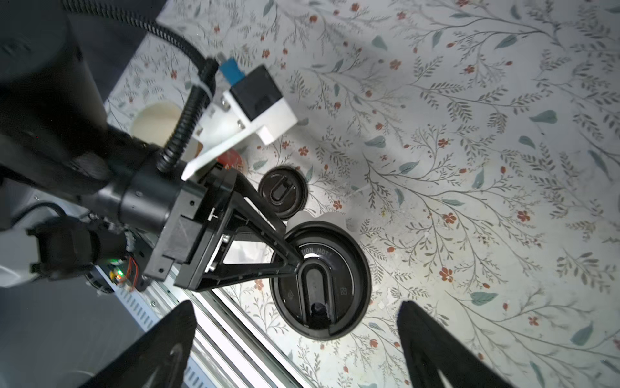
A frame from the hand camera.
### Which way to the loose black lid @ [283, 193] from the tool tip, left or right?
Should be left.

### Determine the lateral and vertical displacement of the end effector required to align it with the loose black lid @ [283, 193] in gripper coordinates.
Shift 32 millimetres to the left and 78 millimetres down.

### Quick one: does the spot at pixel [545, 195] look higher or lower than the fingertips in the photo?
In the photo, the spot at pixel [545, 195] appears higher than the fingertips.

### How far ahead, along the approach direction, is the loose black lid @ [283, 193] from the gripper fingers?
Roughly 260 millimetres.

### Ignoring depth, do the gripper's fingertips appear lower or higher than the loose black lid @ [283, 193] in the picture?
The gripper's fingertips are lower in the picture.

